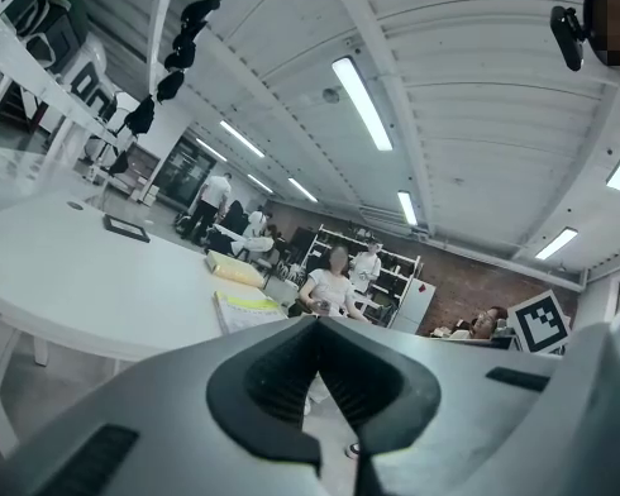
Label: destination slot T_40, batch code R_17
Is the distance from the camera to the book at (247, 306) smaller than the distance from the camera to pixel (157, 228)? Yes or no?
yes

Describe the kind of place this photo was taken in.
It is an indoor workspace with white tables, shelving and a white ceiling with strip lights.

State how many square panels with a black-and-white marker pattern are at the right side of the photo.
There is one.

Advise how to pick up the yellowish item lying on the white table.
Grip it gently by its edges.

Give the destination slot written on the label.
T_40

